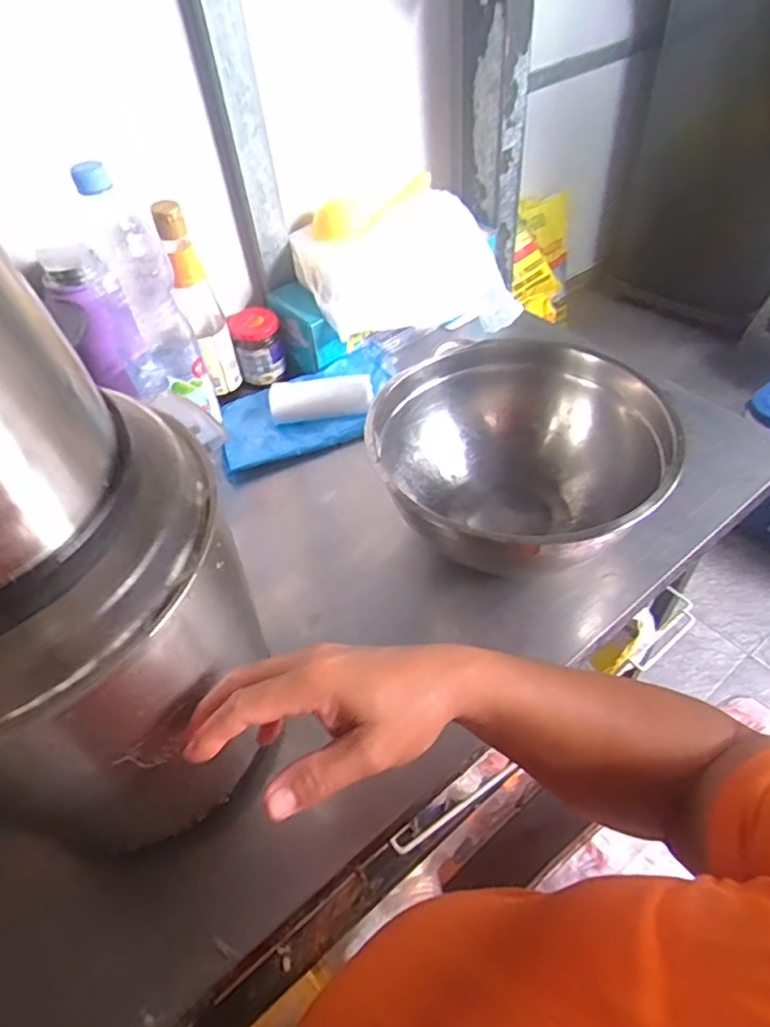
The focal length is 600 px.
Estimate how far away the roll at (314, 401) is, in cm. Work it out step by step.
Edge pixels: (268, 405), (373, 392)
Physical span ≈ 13.7 cm
Span in pixels = √((373 - 268)² + (405 - 392)²) = 106 px
Depth = focal length · physical span / span in pixels = 600 · 13.7 / 106 = 77.5 cm
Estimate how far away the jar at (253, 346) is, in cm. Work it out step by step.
Edge pixels: (248, 307), (271, 384)
Physical span ≈ 11.4 cm
Span in pixels = √((271 - 248)² + (384 - 307)²) = 80 px
Depth = focal length · physical span / span in pixels = 600 · 11.4 / 80 = 85.5 cm
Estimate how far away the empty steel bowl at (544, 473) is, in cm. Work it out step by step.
Edge pixels: (366, 449), (686, 449)
Physical span ≈ 32.7 cm
Span in pixels = 686 - 366 = 320 px
Depth = focal length · physical span / span in pixels = 600 · 32.7 / 320 = 61.3 cm
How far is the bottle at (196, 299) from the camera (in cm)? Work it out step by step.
Edge pixels: (157, 201), (233, 393)
Physical span ≈ 26.1 cm
Span in pixels = √((233 - 157)² + (393 - 201)²) = 206 px
Depth = focal length · physical span / span in pixels = 600 · 26.1 / 206 = 76.0 cm
